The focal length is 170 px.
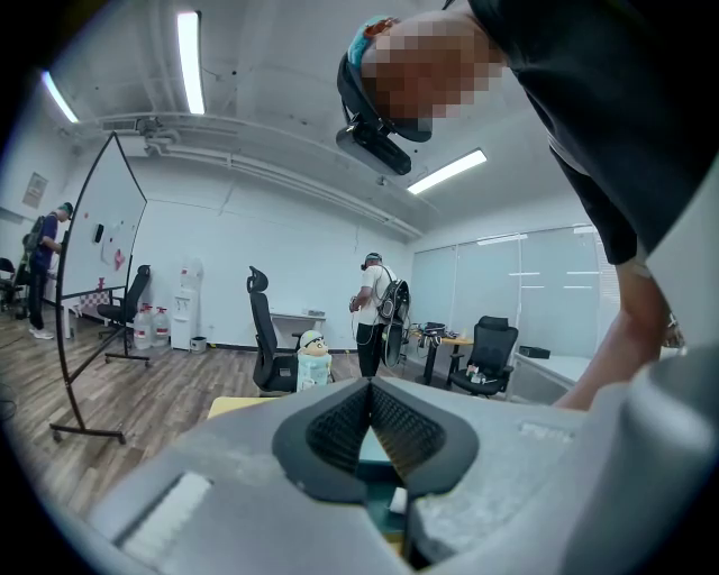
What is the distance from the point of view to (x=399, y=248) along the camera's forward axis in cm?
356.1

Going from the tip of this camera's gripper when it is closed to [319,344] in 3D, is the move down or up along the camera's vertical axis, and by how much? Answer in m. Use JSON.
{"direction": "down", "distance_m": 0.073}

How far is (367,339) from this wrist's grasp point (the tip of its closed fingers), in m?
1.407

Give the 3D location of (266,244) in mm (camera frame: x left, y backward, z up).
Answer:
(1403, -2283, 689)

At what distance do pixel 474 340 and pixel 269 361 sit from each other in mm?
1930

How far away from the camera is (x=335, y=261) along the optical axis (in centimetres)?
282.6

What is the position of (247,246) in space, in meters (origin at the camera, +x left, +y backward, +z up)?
(1.646, -2.151, 0.640)

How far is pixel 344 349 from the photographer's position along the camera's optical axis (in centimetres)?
293.7

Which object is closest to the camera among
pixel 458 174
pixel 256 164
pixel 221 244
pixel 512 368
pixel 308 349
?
pixel 308 349

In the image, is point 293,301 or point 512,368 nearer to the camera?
point 512,368

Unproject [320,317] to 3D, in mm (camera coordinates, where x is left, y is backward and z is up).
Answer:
(554, -2254, -363)

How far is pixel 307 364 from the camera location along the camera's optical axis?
0.344 metres

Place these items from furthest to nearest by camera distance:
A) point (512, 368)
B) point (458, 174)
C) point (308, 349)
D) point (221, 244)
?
point (458, 174) → point (221, 244) → point (512, 368) → point (308, 349)

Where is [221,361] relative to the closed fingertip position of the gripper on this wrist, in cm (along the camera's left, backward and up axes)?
(173.2, -155.0, -81.9)

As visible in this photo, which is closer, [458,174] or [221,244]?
[221,244]

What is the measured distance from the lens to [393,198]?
318.9cm

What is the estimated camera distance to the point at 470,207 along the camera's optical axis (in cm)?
242.2

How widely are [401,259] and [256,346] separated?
3.159 m

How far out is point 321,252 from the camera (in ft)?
8.872

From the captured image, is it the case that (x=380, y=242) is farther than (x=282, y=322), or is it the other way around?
(x=380, y=242)

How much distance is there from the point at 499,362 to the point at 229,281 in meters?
3.393

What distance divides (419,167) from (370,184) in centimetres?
94.2

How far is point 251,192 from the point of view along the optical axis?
2.122 meters

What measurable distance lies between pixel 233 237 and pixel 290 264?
3.080 feet

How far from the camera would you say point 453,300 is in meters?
2.547

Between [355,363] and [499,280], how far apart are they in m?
2.470

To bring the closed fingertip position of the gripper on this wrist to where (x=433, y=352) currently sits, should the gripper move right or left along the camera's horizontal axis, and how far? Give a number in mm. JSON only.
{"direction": "right", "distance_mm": 897}
